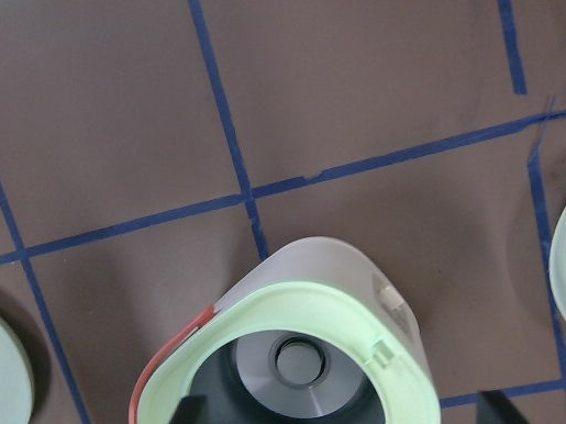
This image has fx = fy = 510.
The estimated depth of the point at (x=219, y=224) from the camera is 47.4 cm.
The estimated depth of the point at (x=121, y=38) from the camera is 45.1 cm.
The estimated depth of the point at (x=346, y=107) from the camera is 43.1 cm.
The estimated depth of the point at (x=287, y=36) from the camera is 42.7 cm.
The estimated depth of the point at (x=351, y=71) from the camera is 42.4 cm.
